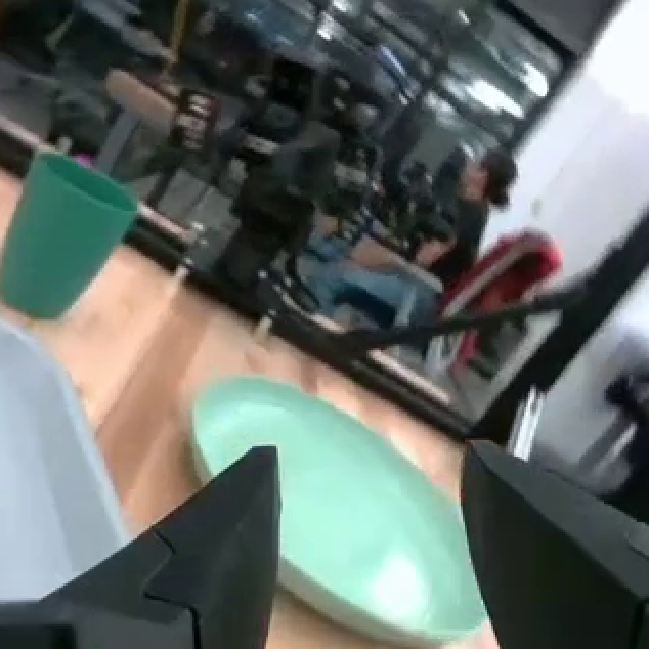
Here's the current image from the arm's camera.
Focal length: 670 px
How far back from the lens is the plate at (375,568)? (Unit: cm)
~45 cm
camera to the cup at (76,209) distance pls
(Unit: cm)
~44 cm
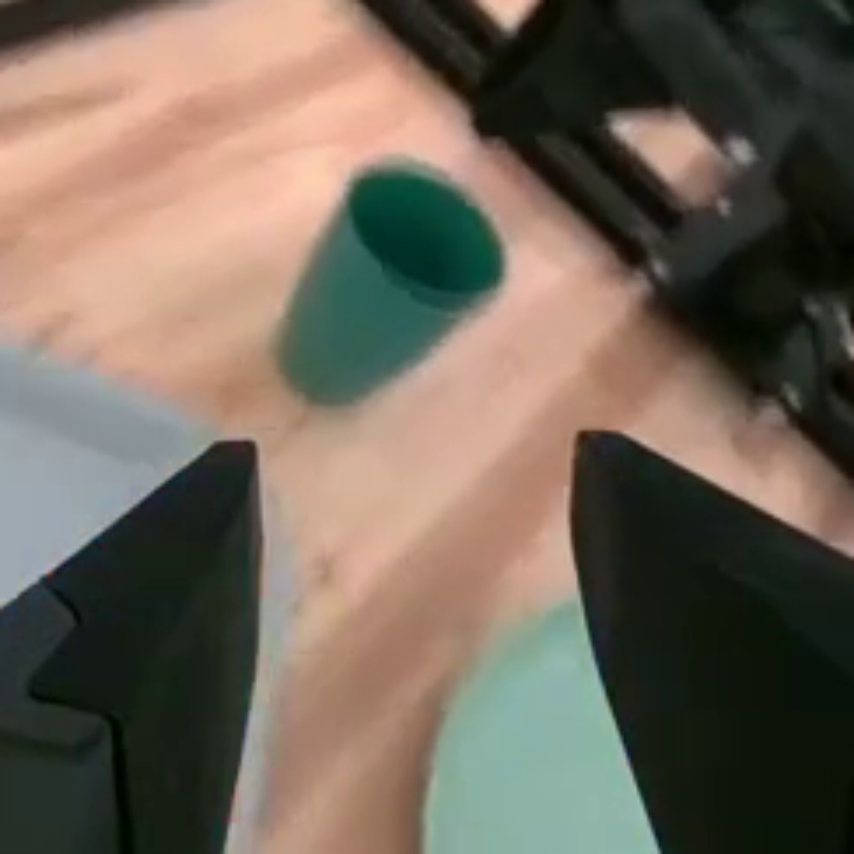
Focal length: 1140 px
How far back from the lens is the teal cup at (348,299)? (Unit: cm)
~48 cm
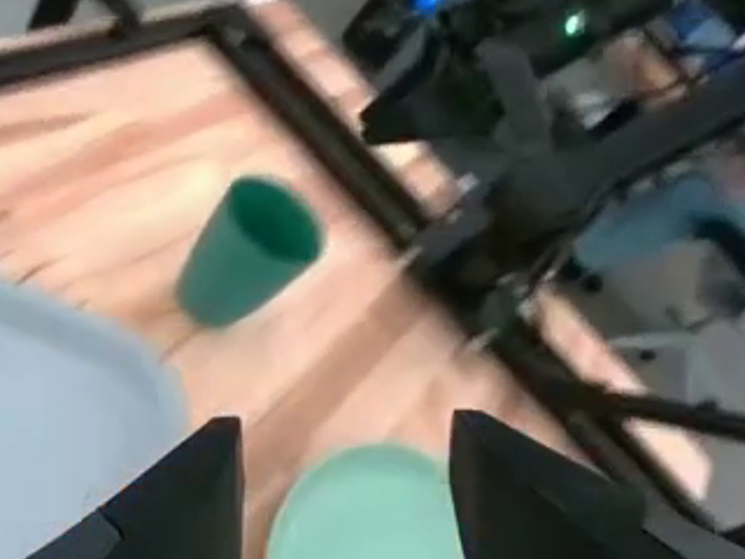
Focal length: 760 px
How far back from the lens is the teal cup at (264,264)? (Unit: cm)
~50 cm
